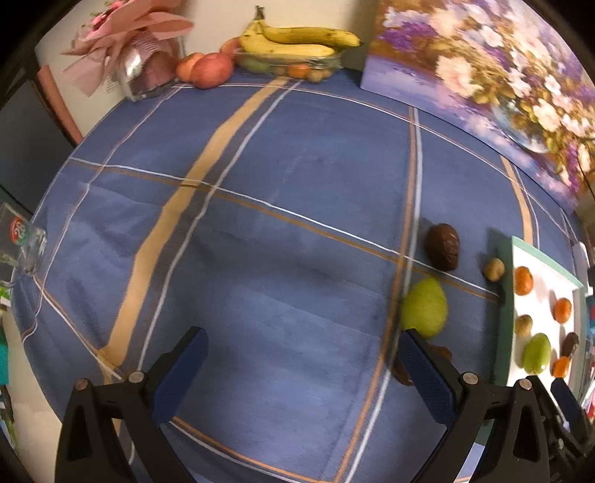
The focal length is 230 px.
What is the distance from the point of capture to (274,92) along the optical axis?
0.277 m

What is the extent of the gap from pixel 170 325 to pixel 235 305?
6.1cm

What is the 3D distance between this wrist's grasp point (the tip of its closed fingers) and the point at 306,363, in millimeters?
50

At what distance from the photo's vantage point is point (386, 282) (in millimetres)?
183

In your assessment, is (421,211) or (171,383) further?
(421,211)

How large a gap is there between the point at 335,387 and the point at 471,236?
0.210 metres

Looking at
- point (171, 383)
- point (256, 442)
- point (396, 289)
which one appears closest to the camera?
point (171, 383)

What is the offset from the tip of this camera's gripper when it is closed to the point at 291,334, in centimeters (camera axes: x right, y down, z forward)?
(-0.7, 2.0, 3.6)

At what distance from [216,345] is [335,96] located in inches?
14.09

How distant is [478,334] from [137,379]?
0.259 metres

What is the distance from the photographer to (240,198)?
206mm

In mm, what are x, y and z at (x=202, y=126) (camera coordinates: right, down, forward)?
(-131, -181, 246)

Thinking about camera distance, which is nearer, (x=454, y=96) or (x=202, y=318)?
(x=202, y=318)

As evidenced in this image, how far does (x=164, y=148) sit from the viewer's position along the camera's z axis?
0.233m

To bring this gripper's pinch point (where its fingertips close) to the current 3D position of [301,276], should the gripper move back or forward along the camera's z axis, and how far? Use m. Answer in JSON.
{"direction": "forward", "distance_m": 0.051}

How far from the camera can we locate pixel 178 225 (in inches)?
7.64

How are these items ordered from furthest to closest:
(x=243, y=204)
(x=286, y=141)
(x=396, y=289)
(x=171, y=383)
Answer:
1. (x=286, y=141)
2. (x=243, y=204)
3. (x=396, y=289)
4. (x=171, y=383)

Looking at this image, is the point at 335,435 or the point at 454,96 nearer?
the point at 335,435

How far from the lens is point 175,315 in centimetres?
16.6

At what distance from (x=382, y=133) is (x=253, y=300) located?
0.826 ft

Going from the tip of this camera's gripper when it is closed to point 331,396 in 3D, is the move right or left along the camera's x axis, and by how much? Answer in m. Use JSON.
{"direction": "right", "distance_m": 0.024}

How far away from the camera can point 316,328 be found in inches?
6.62

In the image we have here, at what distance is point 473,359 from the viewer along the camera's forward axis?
0.517 feet

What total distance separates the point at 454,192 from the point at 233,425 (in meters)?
0.325

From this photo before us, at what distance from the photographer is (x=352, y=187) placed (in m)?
0.214

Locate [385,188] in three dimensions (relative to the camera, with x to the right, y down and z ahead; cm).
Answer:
(8.7, -7.5, 21.6)

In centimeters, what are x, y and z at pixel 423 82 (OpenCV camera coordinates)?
(19.9, -29.1, 24.4)
